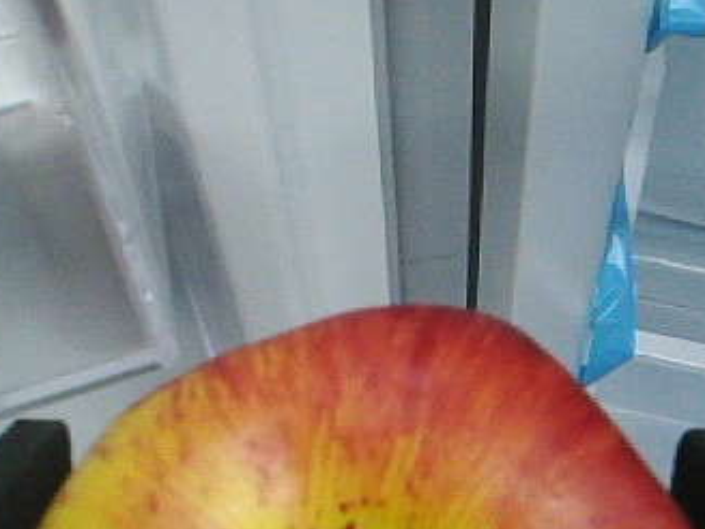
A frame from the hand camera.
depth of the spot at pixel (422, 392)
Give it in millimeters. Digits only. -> 96
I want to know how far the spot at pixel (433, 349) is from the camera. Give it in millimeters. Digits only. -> 99
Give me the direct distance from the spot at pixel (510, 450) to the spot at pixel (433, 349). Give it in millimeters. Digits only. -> 12
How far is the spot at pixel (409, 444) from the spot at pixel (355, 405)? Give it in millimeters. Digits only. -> 6
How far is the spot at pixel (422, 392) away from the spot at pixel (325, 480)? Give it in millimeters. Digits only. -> 12
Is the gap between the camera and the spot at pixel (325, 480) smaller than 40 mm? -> No.
